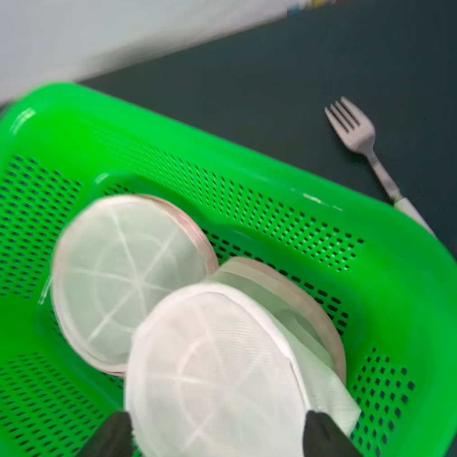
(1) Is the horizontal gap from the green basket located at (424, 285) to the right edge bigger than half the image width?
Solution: no
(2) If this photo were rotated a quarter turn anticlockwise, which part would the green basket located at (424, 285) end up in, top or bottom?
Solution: top
